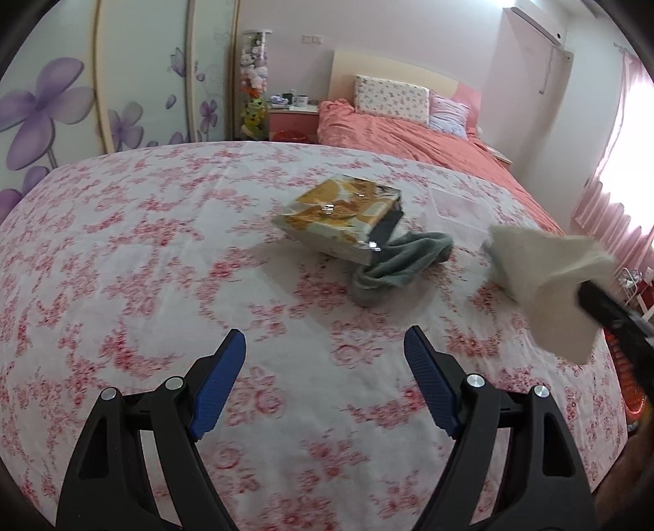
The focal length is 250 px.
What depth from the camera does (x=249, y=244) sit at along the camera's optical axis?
0.22 meters

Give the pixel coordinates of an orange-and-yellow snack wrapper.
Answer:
(341,213)

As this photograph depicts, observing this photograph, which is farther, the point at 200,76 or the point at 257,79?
the point at 257,79

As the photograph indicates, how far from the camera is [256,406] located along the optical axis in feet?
0.41

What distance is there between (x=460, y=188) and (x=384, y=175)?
5.80 inches

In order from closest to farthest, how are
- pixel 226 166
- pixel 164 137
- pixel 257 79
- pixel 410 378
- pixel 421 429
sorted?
pixel 421 429, pixel 410 378, pixel 226 166, pixel 164 137, pixel 257 79

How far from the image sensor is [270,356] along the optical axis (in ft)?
0.49

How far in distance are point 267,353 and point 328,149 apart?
36.3 cm

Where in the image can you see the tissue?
(548,282)

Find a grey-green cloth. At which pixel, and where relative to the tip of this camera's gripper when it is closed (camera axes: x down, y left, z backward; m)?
[399,268], offset (-0.033, -0.053, -0.048)

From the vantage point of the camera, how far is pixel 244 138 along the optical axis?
2.06 metres

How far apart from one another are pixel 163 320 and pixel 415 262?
19.2cm

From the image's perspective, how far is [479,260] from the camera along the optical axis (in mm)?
246

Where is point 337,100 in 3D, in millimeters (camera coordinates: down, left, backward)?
(-1395, -98, -1799)

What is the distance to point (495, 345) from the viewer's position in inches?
6.77

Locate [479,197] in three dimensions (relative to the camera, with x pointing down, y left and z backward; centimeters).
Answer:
(-11.9, -26.8, -37.1)

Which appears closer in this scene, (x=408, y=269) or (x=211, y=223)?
(x=408, y=269)

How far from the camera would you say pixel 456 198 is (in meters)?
0.35

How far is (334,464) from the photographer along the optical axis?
0.351 feet

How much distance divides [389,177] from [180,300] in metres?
0.32
